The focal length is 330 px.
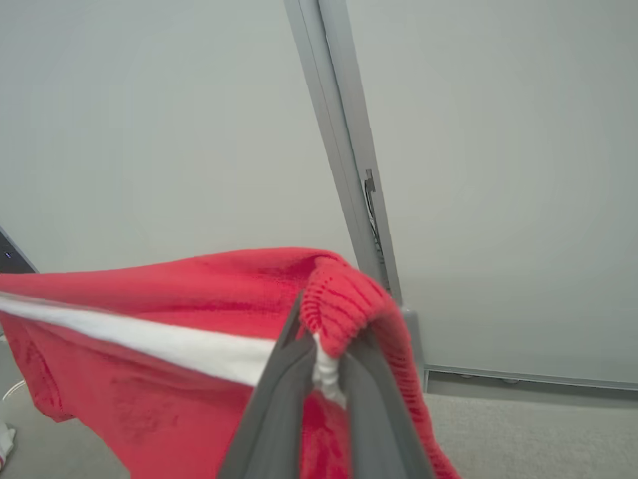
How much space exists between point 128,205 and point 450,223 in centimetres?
62.6

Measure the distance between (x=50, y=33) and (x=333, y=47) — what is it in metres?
0.476

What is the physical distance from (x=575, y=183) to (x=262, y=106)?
0.414 m

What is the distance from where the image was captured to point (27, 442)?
0.378 m

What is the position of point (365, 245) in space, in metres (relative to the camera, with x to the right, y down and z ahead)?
(0.078, 0.011, 0.546)

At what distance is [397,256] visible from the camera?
0.531 meters

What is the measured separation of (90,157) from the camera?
653mm

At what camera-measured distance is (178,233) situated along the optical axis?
2.238 feet

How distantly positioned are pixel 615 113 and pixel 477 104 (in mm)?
138

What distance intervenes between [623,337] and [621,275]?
11.8 centimetres

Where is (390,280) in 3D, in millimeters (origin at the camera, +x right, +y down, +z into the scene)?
(123, 71, 560)

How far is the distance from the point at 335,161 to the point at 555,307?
1.289 ft

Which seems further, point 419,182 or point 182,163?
point 182,163

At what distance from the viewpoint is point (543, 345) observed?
0.516 meters

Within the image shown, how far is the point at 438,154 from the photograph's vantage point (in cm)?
42.8

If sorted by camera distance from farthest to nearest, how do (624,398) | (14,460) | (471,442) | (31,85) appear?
(31,85)
(624,398)
(14,460)
(471,442)

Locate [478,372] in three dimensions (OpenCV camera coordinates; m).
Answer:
(0.303, 0.254, 0.599)

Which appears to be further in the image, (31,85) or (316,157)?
(31,85)

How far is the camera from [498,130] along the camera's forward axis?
1.280 feet

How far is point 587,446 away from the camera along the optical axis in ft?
0.785

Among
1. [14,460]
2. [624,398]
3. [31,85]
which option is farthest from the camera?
[31,85]

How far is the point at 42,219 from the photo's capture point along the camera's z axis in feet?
2.742

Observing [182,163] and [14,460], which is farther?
[182,163]
